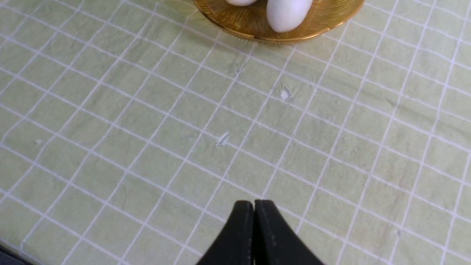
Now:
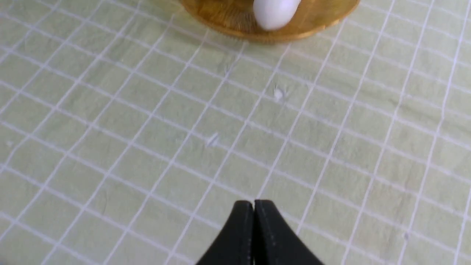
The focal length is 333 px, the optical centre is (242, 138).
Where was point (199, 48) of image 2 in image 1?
[211, 50]
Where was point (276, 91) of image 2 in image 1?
[283, 92]
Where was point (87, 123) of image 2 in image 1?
[109, 123]
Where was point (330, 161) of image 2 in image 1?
[331, 160]
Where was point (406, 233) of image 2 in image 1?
[399, 230]
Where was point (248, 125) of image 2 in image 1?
[255, 125]
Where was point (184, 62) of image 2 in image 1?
[198, 64]
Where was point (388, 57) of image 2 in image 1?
[391, 59]
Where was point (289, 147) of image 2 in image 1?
[293, 146]
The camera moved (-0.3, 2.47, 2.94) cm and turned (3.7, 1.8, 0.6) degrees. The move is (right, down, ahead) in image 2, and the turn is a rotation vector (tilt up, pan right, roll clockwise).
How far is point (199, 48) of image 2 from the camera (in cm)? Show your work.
Same point in image 1: (211, 50)
Lens distortion: small
Corrected for the turn = (211, 50) rotated by (-3.7, -1.8, -0.6) degrees = (200, 73)
Disparity in y = 73 - 48 = 25 px
Pixels from centre = 73 - 138 = -65 px
Depth = (focal length * move down - pixels from centre * move ahead) / disparity = (333 * 2.47 - (-65) * 2.94) / 25 = (822.51 - (-191.1)) / 25 = 1013.61 / 25 = 40.5 cm
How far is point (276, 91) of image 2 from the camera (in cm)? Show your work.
Same point in image 1: (283, 92)
Lens distortion: small
Corrected for the turn = (283, 92) rotated by (-3.7, -1.8, -0.6) degrees = (272, 114)
Disparity in y = 114 - 91 = 23 px
Pixels from centre = 114 - 138 = -24 px
Depth = (focal length * move down - pixels from centre * move ahead) / disparity = (333 * 2.47 - (-24) * 2.94) / 23 = (822.51 - (-70.56)) / 23 = 893.07 / 23 = 38.8 cm
